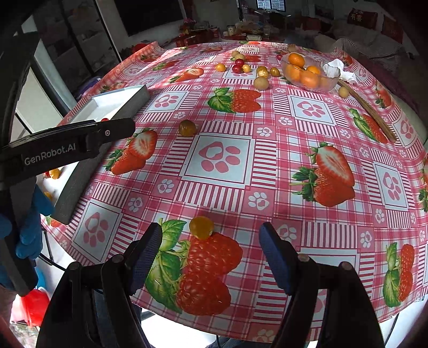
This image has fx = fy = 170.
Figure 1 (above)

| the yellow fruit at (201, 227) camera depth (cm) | 13.0 |
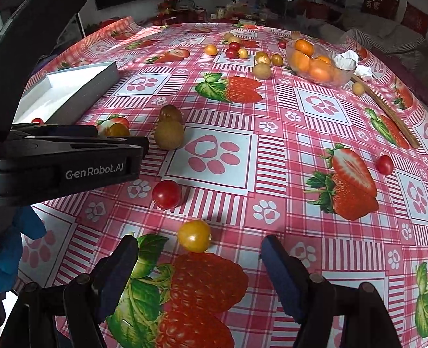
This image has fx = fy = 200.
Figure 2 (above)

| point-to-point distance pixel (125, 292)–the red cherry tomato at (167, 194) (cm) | 7.0 |
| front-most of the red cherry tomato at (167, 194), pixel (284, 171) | red cherry tomato at (167, 194) |
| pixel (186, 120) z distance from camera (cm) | 19.8 |
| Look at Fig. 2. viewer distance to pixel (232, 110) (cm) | 21.0 |
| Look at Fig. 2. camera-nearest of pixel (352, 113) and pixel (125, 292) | pixel (125, 292) |
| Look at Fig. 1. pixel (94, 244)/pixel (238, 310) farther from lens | pixel (94, 244) |
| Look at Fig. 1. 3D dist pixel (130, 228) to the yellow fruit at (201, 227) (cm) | 8.2 |
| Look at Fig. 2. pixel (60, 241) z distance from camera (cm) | 11.5 |
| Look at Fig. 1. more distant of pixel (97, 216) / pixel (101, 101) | pixel (101, 101) |
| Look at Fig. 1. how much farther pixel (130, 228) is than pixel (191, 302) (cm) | 4.6 |
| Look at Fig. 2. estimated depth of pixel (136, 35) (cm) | 51.0 |
